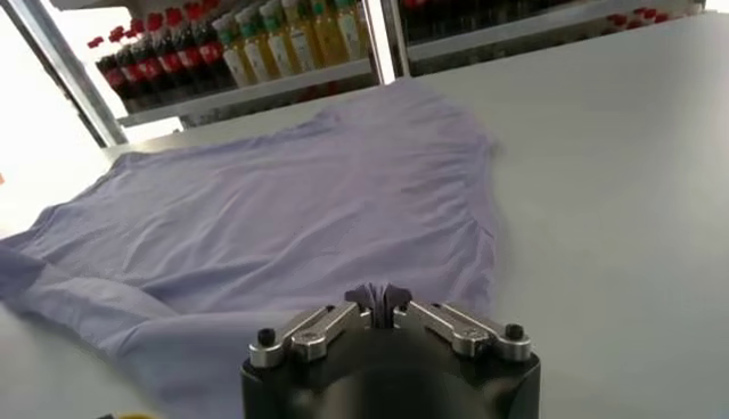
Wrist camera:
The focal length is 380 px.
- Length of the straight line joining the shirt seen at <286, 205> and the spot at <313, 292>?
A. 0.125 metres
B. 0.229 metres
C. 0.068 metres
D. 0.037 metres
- A. 0.125 metres
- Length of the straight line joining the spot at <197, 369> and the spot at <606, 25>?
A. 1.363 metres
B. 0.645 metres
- A. 1.363 metres
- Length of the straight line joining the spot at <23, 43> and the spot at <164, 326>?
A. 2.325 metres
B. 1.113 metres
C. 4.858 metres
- A. 2.325 metres
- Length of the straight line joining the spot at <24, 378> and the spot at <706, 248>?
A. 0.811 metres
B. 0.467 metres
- B. 0.467 metres
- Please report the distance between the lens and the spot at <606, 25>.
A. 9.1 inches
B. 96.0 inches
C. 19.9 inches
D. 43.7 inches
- D. 43.7 inches
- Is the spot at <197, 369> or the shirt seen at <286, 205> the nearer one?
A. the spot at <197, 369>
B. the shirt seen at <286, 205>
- A. the spot at <197, 369>
